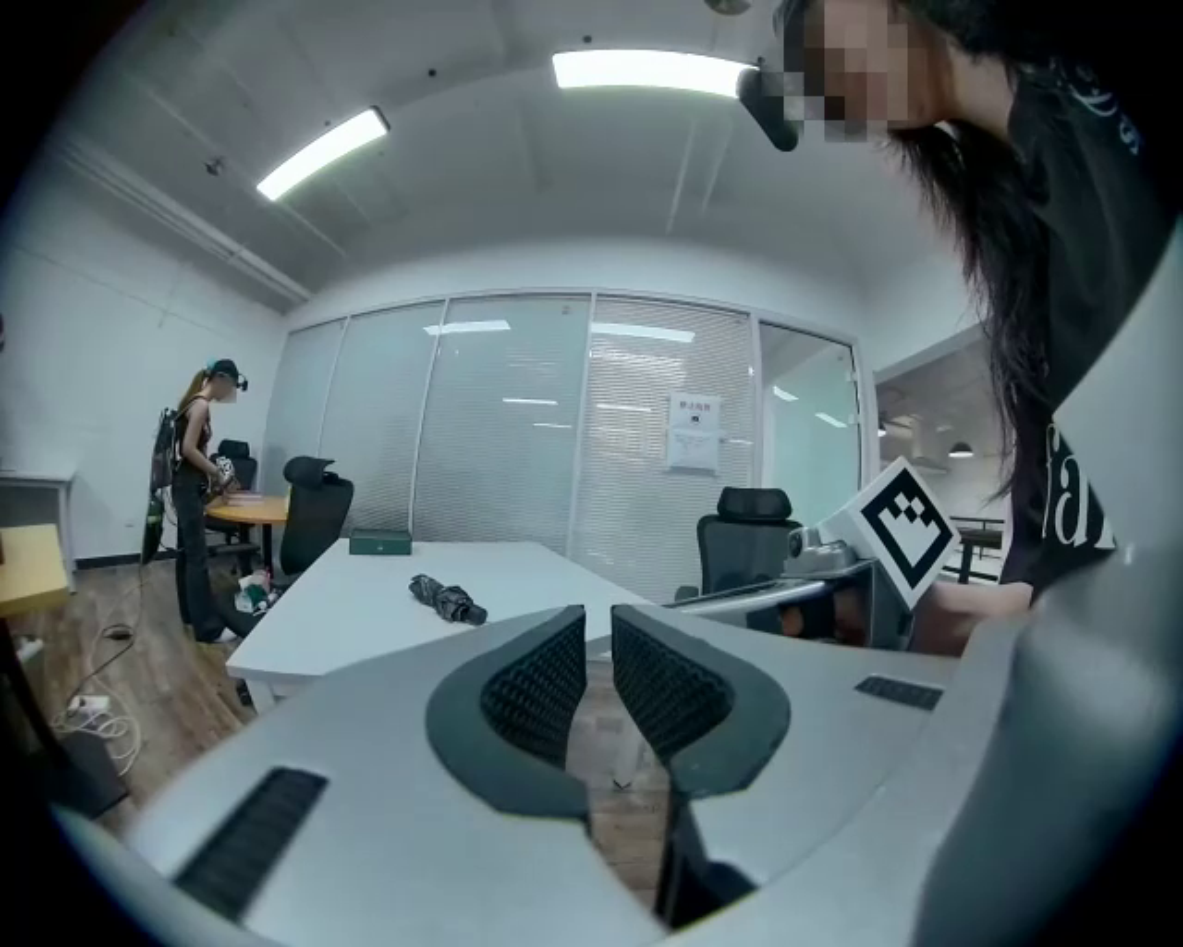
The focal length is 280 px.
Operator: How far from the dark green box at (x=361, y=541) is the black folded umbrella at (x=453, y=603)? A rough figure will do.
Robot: ~0.61 m.
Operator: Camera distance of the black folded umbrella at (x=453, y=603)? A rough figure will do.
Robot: ~0.57 m.
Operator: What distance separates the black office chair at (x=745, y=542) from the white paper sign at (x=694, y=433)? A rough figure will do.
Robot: ~0.70 m.
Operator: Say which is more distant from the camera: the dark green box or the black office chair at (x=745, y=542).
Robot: The black office chair.
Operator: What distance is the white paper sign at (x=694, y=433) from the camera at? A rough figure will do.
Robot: ~1.58 m.
